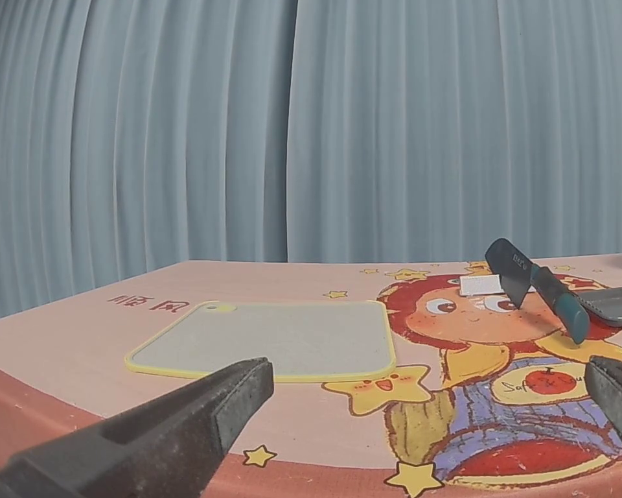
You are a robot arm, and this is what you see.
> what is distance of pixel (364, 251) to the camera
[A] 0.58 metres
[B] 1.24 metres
[B]
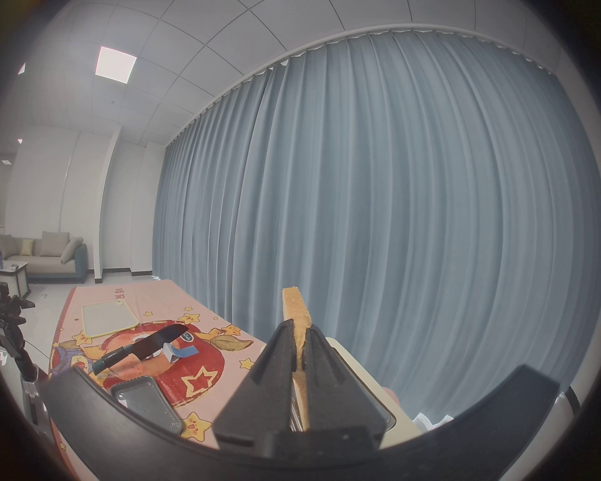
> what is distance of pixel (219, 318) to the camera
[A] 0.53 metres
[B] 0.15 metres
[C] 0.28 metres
[A]
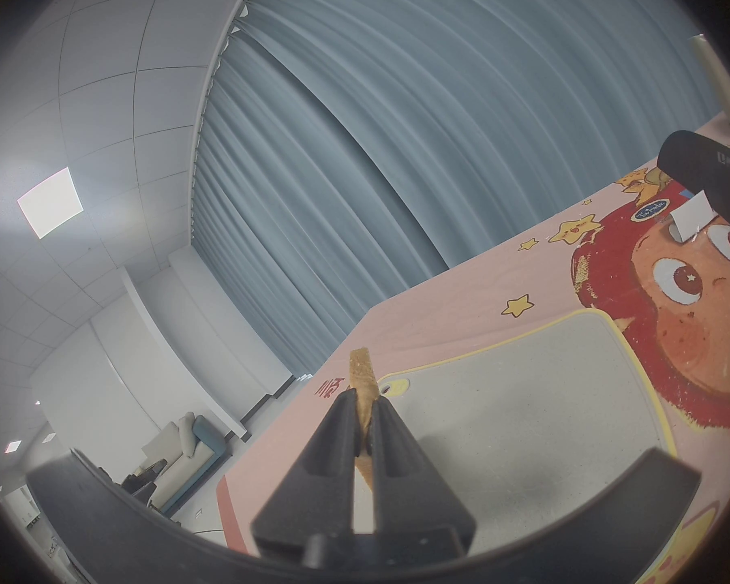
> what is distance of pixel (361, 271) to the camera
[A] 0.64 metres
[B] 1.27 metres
[B]
